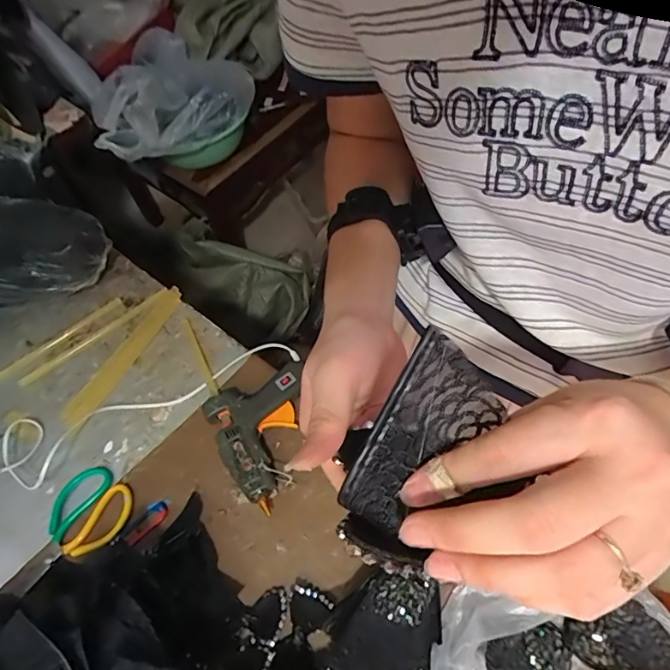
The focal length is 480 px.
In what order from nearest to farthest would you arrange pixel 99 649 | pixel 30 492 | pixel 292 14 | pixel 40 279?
pixel 292 14 < pixel 99 649 < pixel 30 492 < pixel 40 279

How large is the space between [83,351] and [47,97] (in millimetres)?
680

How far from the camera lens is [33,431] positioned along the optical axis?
0.73 meters

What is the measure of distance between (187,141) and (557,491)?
1195 mm

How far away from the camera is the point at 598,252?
0.908 feet

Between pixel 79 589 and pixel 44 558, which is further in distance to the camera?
pixel 44 558

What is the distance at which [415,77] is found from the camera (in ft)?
0.88

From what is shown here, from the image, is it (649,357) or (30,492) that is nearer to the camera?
(649,357)

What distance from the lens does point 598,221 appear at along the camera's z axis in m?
0.26

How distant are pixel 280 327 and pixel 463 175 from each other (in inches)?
42.96

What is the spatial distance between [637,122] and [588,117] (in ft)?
0.07

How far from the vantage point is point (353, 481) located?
0.693ft

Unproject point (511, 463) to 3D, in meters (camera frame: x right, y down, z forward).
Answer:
(0.066, 0.048, 0.181)

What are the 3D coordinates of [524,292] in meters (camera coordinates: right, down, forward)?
(0.132, -0.030, 0.337)

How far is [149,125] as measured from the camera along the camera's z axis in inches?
41.90

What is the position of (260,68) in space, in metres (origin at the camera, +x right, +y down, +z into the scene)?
(-0.216, -0.768, 1.398)

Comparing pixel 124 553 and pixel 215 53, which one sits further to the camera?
pixel 215 53

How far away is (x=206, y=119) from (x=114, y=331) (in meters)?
0.61

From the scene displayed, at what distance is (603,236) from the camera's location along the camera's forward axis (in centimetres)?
26.5

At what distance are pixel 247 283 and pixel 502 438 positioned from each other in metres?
1.26

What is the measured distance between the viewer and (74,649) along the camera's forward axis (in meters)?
0.43

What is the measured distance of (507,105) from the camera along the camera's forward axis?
243mm

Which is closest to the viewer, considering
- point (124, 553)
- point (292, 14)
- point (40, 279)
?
point (292, 14)
